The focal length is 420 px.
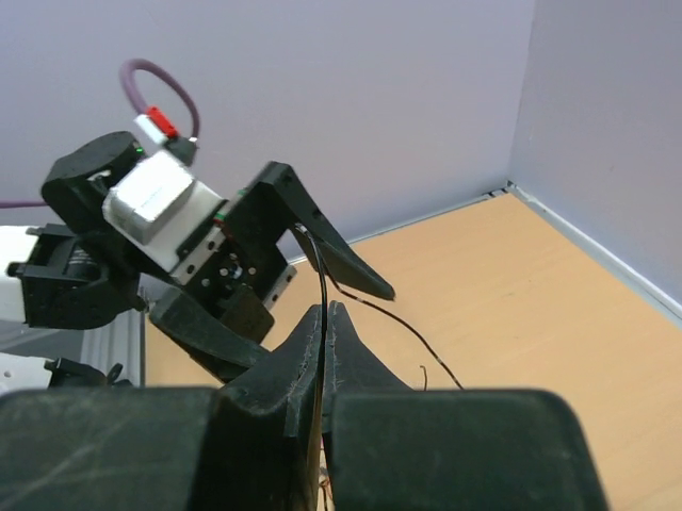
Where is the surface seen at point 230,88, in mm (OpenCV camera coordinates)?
(-154, -232, 574)

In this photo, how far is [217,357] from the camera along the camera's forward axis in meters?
0.248

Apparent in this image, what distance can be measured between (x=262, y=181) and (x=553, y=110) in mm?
606

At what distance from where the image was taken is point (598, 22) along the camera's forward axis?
0.562 metres

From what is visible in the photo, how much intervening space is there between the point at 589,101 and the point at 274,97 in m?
0.464

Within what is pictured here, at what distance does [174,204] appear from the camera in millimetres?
234

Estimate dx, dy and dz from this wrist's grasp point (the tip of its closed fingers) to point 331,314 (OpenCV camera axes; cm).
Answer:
(0.2, -0.2, -2.0)

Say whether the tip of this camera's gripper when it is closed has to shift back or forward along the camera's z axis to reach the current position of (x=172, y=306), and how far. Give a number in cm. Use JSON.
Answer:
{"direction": "forward", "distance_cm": 8.7}

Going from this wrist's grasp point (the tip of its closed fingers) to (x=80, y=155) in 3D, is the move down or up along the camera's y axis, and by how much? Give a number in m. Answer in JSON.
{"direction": "up", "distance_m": 0.090}

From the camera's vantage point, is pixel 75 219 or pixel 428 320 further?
pixel 428 320

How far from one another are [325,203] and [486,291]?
308 millimetres

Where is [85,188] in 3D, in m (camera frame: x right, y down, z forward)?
(-0.170, -0.046, 0.275)

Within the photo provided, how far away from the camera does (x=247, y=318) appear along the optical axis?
29.4 centimetres

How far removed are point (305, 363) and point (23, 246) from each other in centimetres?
32.5

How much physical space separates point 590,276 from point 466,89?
36.0 centimetres

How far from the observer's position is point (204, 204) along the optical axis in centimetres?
26.2

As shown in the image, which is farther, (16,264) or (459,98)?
(459,98)

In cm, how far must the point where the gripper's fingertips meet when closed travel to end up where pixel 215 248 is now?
15.1

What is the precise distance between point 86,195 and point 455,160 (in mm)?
652

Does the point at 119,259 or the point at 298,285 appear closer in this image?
the point at 119,259

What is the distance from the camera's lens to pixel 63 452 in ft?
0.101

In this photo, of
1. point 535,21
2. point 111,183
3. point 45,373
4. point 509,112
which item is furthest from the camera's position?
point 509,112

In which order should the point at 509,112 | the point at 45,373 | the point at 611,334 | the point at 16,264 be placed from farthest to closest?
the point at 509,112
the point at 611,334
the point at 45,373
the point at 16,264

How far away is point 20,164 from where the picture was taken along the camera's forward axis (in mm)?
542

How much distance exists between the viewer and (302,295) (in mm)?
683

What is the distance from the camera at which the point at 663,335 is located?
0.546 m

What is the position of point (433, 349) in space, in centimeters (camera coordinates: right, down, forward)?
(12.3, 12.5, 57.5)
